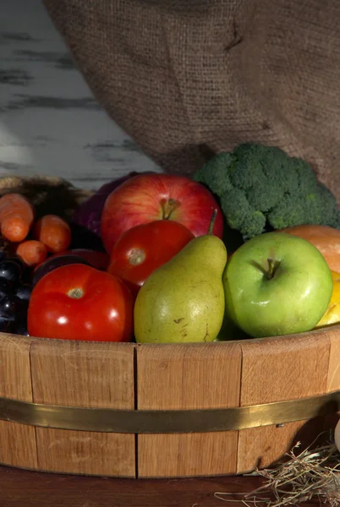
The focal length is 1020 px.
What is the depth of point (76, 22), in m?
0.908
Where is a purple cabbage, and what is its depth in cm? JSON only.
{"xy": [97, 204], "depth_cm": 89.6}
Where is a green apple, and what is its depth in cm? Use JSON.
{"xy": [276, 286], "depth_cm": 67.9}
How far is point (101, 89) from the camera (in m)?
0.947
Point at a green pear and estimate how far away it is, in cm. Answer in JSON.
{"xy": [183, 296], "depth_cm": 66.1}
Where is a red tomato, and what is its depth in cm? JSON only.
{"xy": [80, 306], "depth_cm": 67.5}
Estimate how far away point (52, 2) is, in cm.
91.5
